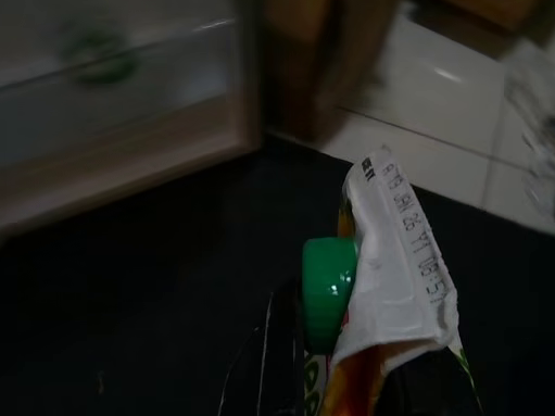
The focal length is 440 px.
Do you see a green screw cap anywhere?
Answer:
Yep.
camera distance: the spot at (399, 343) less than the spot at (201, 12)?
Answer:
Yep.
How far does the camera sit from the drink carton (inches)?
Answer:
2.9 inches.
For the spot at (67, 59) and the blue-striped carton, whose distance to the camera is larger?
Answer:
Not visible.
